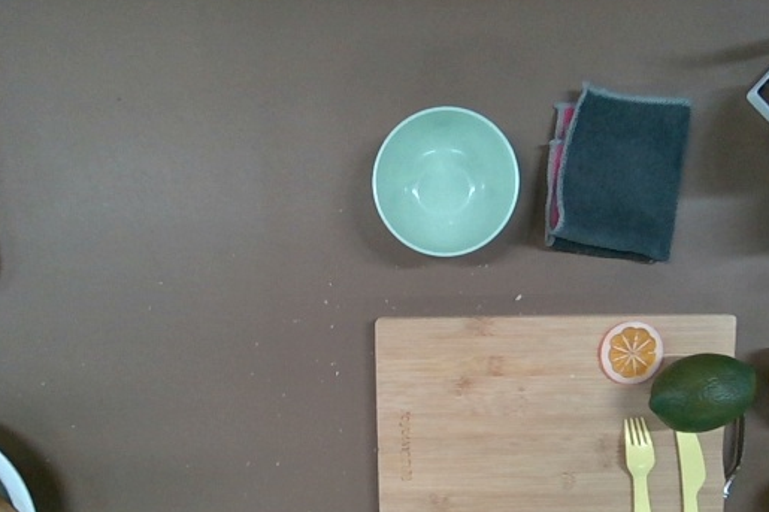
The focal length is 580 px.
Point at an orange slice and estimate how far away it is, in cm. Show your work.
Position in the image: (632, 347)
Opposite edges: (601, 352), (663, 352)
Apparent span = 663 − 601 = 62 px
Real span ≈ 5.6 cm
Depth = focal length × real span / apparent span = 580 × 5.6 / 62 = 52.4 cm
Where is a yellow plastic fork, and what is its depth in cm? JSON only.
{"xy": [638, 447], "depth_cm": 52.7}
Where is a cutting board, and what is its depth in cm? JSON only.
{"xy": [499, 409], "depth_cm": 53.7}
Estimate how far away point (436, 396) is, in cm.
53.7
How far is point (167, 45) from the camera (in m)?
0.516
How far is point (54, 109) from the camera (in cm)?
52.6
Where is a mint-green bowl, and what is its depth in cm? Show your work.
Position in the image: (447, 179)
Opposite edges: (393, 233), (498, 129)
Apparent span = √((498 − 393)² + (233 − 129)²) = 148 px
Real span ≈ 12.0 cm
Depth = focal length × real span / apparent span = 580 × 12.0 / 148 = 47.0 cm
